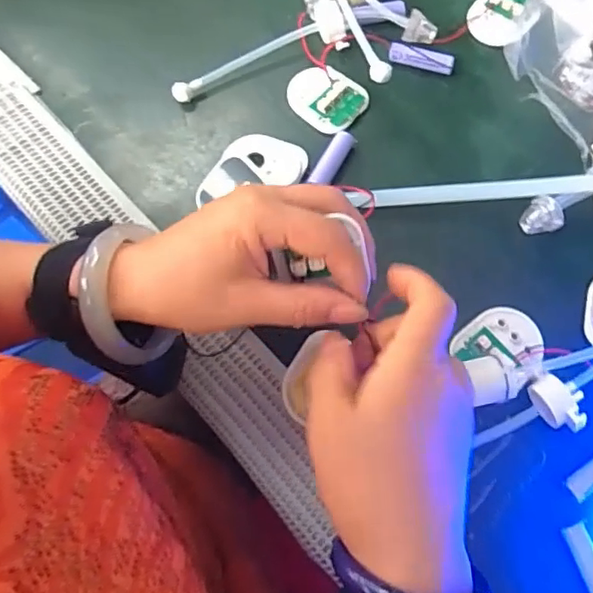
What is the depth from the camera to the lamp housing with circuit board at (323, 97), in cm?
44.0
